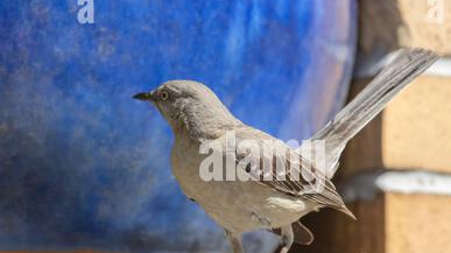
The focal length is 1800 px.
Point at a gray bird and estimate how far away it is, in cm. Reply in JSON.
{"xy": [274, 189], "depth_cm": 128.2}
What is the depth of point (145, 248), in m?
1.470
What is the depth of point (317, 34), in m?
1.508
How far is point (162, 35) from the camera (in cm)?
143.1
